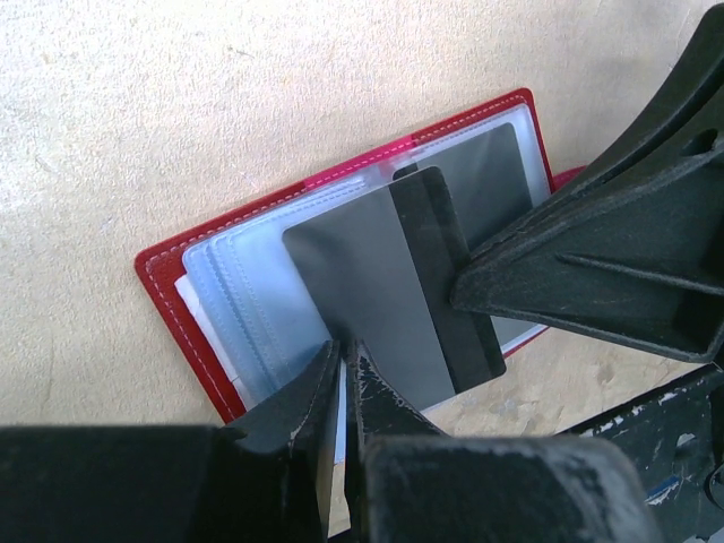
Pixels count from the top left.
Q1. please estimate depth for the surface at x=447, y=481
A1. Roughly 1.2 inches from the viewpoint.

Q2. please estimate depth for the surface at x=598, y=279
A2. Roughly 5.5 inches from the viewpoint.

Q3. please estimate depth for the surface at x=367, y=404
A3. Roughly 3.5 inches from the viewpoint.

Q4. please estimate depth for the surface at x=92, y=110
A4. Roughly 4.7 inches from the viewpoint.

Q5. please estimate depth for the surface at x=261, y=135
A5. Roughly 5.5 inches from the viewpoint.

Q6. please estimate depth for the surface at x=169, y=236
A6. Roughly 5.3 inches from the viewpoint.

